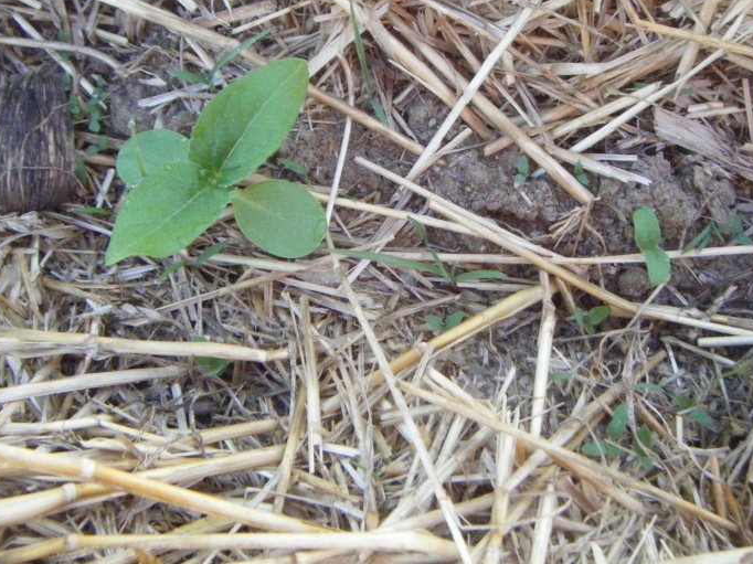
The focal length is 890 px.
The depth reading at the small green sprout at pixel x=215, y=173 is 257 millimeters.
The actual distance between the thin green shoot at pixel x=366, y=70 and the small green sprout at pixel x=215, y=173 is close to 54 millimeters.
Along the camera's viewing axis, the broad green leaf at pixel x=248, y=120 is 255 millimeters out.
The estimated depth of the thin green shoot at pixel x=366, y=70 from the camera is 265 millimeters.
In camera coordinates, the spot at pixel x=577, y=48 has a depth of 273 millimeters.
